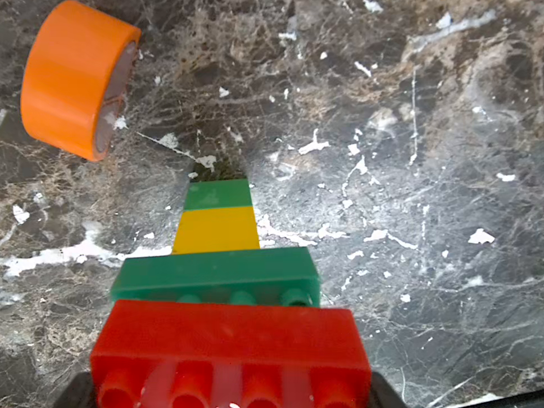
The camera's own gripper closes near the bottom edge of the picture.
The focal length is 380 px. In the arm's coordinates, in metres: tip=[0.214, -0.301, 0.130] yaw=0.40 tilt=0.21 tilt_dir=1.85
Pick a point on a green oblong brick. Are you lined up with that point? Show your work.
Green oblong brick: pixel (216, 273)
Going straight down, the gripper lands at: (225, 395)
Offset right in the image ≈ -0.003 m
Offset up in the image ≈ 0.020 m
Image right, in the arm's axes = (cos(yaw), sin(yaw)) = (cos(0.40), sin(0.40)) = (0.921, 0.389)
Image up, in the arm's axes = (-sin(yaw), cos(yaw)) = (-0.389, 0.921)
Move = offset right * image right + offset up * image up = -0.003 * (0.921, 0.389) + 0.020 * (-0.389, 0.921) = (-0.011, 0.017) m
Goal = tip + move = (0.214, -0.301) + (-0.011, 0.017) = (0.203, -0.284) m
Length of the move = sqrt((-0.011)^2 + 0.017^2) = 0.02025 m
Lined up (within 0.02 m)? 0.02025 >= 0.02, so no
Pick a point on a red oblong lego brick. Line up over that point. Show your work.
Red oblong lego brick: pixel (229, 351)
Going straight down, the gripper lands at: (225, 395)
Offset right in the image ≈ 0.000 m
Offset up in the image ≈ 0.016 m
Image right, in the arm's axes = (cos(yaw), sin(yaw)) = (cos(0.40), sin(0.40)) = (0.921, 0.389)
Image up, in the arm's axes = (-sin(yaw), cos(yaw)) = (-0.389, 0.921)
Move = offset right * image right + offset up * image up = 0.000 * (0.921, 0.389) + 0.016 * (-0.389, 0.921) = (-0.006, 0.015) m
Goal = tip + move = (0.214, -0.301) + (-0.006, 0.015) = (0.208, -0.286) m
Length of the move = sqrt((-0.006)^2 + 0.015^2) = 0.016 m
Lined up to begin with (within 0.02 m)? 0.016 < 0.02, so yes
